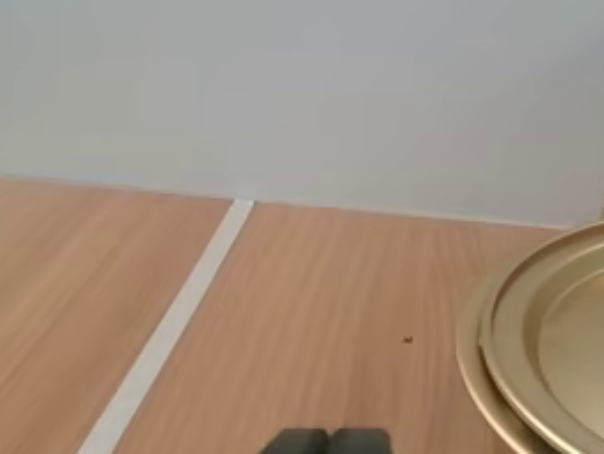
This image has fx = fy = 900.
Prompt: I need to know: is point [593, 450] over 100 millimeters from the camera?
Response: yep

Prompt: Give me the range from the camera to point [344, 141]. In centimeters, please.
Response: about 49 centimeters

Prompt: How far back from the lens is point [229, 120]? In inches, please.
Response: about 20 inches

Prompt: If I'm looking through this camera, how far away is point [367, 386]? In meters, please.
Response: about 0.37 meters

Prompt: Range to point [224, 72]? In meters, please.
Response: about 0.48 meters

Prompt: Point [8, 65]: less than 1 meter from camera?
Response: yep

